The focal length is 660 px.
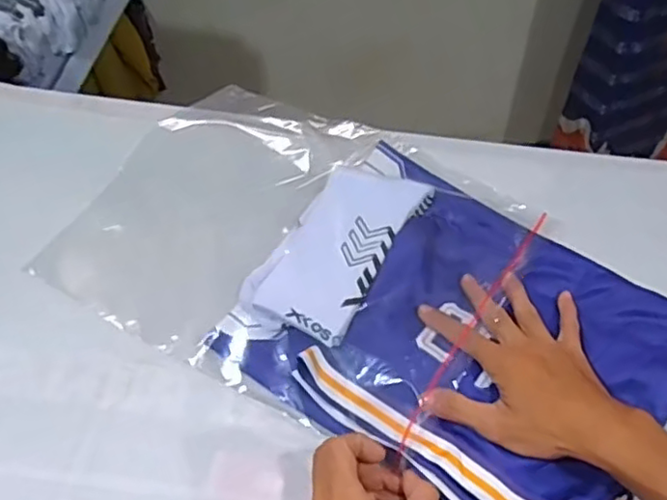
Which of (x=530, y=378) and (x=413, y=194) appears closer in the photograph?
(x=530, y=378)

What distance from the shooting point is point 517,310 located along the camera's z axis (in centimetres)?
53.8

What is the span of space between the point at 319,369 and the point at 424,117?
135.5 cm

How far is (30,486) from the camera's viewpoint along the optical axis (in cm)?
50.4

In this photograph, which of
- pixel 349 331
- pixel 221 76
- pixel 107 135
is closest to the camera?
pixel 349 331

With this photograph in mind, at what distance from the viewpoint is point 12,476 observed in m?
0.508

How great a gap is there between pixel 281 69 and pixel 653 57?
90.3 cm

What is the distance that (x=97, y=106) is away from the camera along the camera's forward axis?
70.9 centimetres

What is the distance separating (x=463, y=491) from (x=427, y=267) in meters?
0.191

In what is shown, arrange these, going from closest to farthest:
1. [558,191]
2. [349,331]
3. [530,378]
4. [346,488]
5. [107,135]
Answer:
[346,488] → [530,378] → [349,331] → [558,191] → [107,135]

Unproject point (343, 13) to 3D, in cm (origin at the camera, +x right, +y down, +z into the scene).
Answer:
(2.9, -58.0, 166.6)

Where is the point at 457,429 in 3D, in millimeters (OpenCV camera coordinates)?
(93, 135, 482)

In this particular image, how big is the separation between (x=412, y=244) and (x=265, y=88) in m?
1.269

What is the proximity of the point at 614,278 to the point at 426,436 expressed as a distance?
0.221 meters

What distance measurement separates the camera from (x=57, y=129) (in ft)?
2.276

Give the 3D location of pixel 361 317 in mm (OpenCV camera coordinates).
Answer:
(24, 56, 543)

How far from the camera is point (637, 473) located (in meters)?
0.415

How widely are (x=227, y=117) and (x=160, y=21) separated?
3.539ft

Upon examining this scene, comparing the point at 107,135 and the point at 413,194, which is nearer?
the point at 413,194

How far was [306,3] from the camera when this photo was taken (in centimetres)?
166.0

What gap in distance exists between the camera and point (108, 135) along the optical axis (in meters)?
0.691

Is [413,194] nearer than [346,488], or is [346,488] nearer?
[346,488]

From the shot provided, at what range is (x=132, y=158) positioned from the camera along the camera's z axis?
0.677 metres
